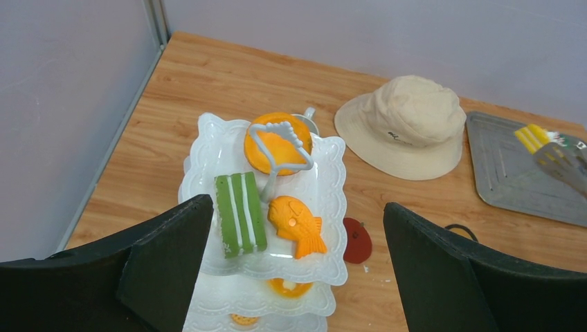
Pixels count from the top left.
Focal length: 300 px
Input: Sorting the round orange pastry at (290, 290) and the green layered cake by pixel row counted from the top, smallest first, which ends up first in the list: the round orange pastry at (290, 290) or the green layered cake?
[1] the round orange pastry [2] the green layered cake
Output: [2]
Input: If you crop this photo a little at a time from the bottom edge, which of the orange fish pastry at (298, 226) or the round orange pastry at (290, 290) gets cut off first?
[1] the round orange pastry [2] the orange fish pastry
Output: [1]
